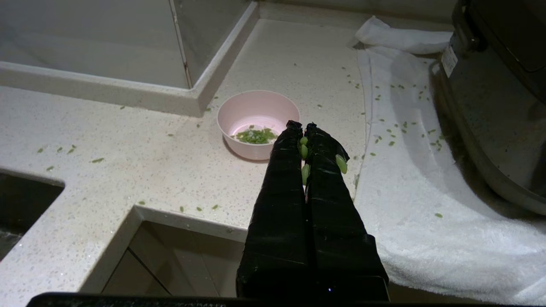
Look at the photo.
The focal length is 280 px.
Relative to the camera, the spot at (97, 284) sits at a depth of 30.3 cm.
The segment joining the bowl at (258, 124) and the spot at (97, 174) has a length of 23.6 cm.
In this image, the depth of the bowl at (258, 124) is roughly 43.9 cm.
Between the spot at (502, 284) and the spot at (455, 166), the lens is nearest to the spot at (502, 284).
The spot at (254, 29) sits 66.4 cm from the camera.
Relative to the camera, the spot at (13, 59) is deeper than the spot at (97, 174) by 8.4 cm.
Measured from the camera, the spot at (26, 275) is 28.5 cm away.
